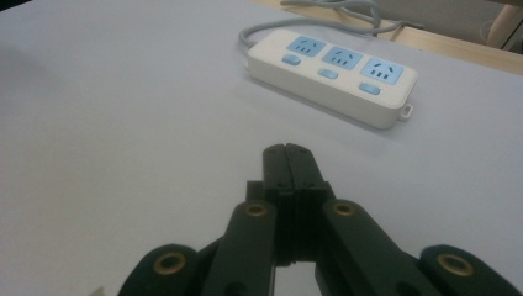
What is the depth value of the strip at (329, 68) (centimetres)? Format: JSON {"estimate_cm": 26.7}
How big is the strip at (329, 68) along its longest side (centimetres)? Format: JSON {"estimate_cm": 16.5}
